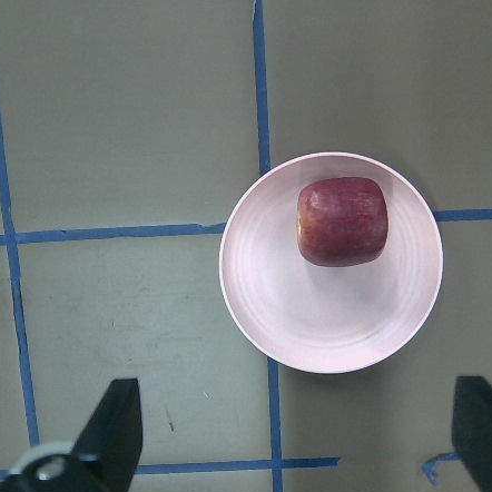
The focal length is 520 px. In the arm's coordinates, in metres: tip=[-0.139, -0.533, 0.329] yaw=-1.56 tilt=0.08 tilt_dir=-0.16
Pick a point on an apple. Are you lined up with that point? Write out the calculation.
Apple: at (342, 225)
Going straight down, the gripper lands at: (274, 263)
Gap right in the picture ≈ 0.050 m
Gap up in the picture ≈ 0.037 m
Picture right, in the arm's axes = (cos(yaw), sin(yaw)) = (cos(-1.56), sin(-1.56)) = (0.011, -1.000)
Picture up, in the arm's axes = (-sin(yaw), cos(yaw)) = (1.000, 0.011)
Move = gap right * picture right + gap up * picture up = 0.050 * (0.011, -1.000) + 0.037 * (1.000, 0.011) = (0.038, -0.050) m
Goal = tip + move = (-0.139, -0.533) + (0.038, -0.050) = (-0.101, -0.583) m
Distance to move = sqrt(0.038^2 + (-0.050)^2) = 0.063 m
Lined up (within 0.02 m)? 0.063 >= 0.02, so no
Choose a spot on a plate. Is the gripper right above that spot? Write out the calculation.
Plate: at (320, 320)
Going straight down, the gripper lands at: (274, 263)
Gap right in the picture ≈ 0.041 m
Gap up in the picture ≈ -0.054 m
Picture right, in the arm's axes = (cos(yaw), sin(yaw)) = (cos(-1.56), sin(-1.56)) = (0.011, -1.000)
Picture up, in the arm's axes = (-sin(yaw), cos(yaw)) = (1.000, 0.011)
Move = gap right * picture right + gap up * picture up = 0.041 * (0.011, -1.000) + (-0.054) * (1.000, 0.011) = (-0.054, -0.042) m
Goal = tip + move = (-0.139, -0.533) + (-0.054, -0.042) = (-0.193, -0.575) m
Distance to move = sqrt((-0.054)^2 + (-0.042)^2) = 0.068 m
Lined up (within 0.02 m)? 0.068 >= 0.02, so no
